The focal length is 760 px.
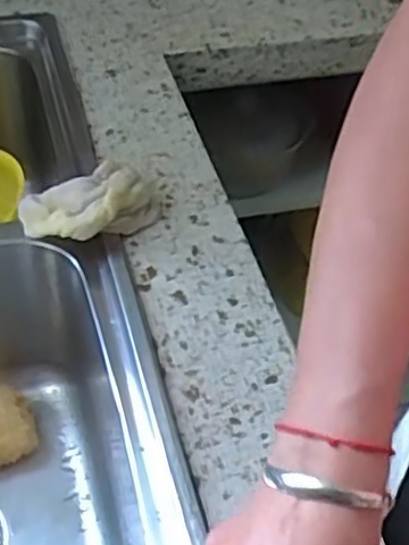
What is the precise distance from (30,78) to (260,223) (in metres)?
0.501

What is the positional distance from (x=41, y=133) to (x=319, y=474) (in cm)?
68.4

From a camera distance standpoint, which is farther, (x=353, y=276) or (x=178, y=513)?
(x=178, y=513)

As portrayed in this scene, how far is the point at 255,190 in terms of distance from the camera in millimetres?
1179

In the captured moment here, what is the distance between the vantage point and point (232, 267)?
2.110 ft

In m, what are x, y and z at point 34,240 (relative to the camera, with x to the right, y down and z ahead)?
(-0.147, -0.027, 0.653)

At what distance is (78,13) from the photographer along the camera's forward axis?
90.7cm

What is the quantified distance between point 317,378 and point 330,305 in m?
0.033

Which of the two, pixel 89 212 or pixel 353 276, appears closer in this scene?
pixel 353 276

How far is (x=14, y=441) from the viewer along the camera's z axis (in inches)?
27.52

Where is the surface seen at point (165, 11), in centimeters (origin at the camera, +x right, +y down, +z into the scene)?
(-4.8, -30.7, 93.0)

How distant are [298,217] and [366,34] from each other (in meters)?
0.409

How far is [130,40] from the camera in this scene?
875 millimetres

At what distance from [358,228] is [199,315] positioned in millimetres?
285

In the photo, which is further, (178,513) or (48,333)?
(48,333)

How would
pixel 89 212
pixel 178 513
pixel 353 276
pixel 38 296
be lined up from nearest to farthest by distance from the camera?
pixel 353 276 → pixel 178 513 → pixel 89 212 → pixel 38 296

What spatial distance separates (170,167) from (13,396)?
27.5 centimetres

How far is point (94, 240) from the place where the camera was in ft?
2.128

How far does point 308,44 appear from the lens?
3.025 ft

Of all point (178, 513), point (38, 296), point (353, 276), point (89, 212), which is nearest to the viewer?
point (353, 276)

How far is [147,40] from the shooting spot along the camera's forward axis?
0.880 meters

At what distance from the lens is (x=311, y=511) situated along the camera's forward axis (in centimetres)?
31.6

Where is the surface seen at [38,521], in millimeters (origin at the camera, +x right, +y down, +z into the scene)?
(-155, 233, 681)
